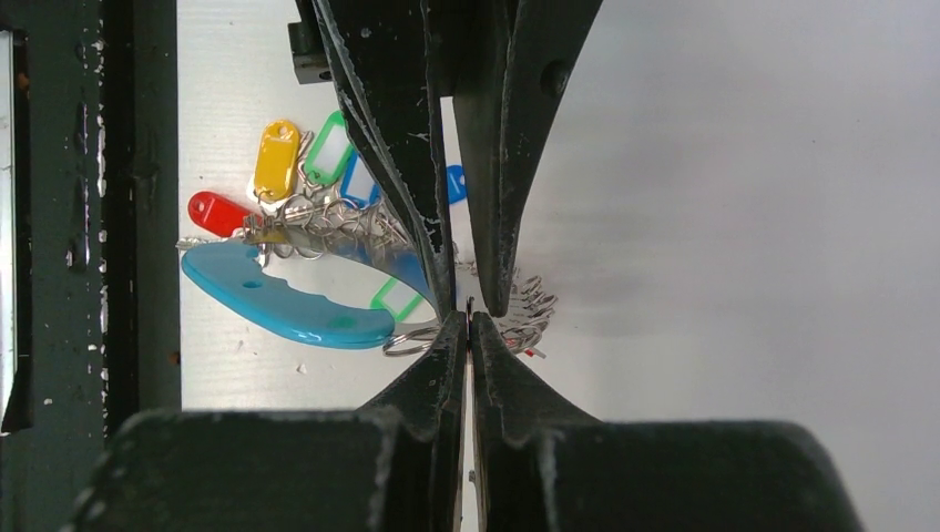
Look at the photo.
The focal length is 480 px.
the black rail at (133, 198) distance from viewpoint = 29.0 centimetres.
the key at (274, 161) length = 5.1 centimetres.
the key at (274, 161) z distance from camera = 28.6 centimetres.
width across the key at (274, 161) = 2.4 centimetres.
